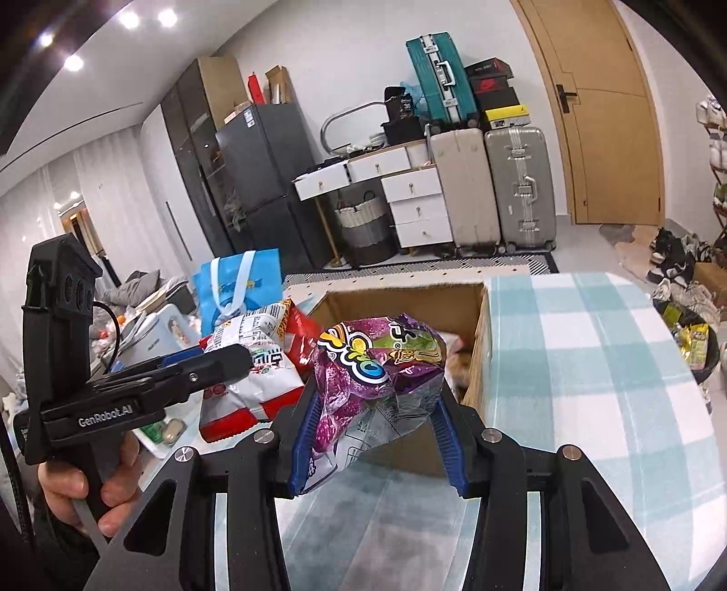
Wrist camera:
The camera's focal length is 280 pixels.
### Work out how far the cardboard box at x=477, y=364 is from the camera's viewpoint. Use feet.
0.6 ft

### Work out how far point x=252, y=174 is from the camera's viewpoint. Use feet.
5.9 ft

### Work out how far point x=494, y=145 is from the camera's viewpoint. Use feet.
4.0 ft

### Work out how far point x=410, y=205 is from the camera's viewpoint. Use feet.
5.4 ft

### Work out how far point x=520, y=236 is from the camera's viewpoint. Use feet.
4.8 ft

